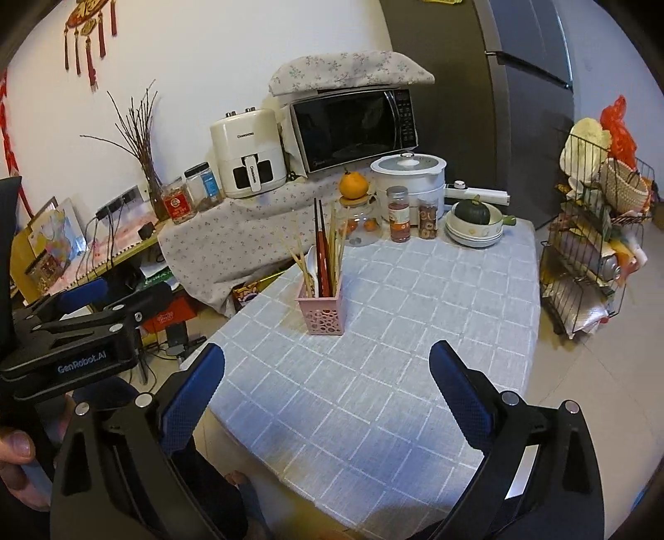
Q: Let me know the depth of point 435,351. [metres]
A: It's roughly 0.107 metres from the lens.
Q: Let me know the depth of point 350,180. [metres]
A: It's roughly 0.631 metres from the lens.
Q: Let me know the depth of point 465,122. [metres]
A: It's roughly 0.736 metres from the lens.
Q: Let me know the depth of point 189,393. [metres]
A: It's roughly 0.079 metres from the lens.
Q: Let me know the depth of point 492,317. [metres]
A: It's roughly 0.421 metres from the lens.
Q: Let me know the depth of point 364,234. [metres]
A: It's roughly 0.750 metres from the lens.
